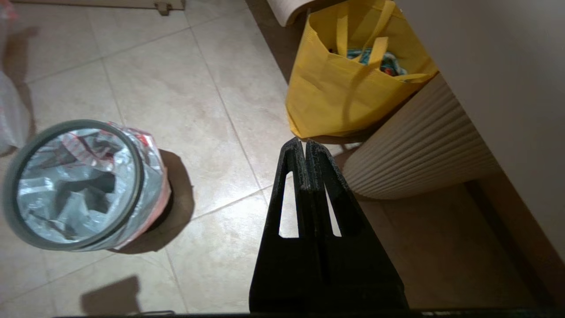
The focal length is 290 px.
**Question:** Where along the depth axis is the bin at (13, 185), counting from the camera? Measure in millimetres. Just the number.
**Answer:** 541

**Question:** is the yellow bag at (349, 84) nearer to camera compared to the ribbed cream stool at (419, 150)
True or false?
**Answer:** false

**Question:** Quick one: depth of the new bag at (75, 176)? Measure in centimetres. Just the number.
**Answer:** 62.7

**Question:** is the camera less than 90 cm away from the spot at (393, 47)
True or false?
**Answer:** true

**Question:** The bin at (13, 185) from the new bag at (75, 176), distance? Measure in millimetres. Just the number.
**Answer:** 103

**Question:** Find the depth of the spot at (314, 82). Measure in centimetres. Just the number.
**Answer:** 65.4

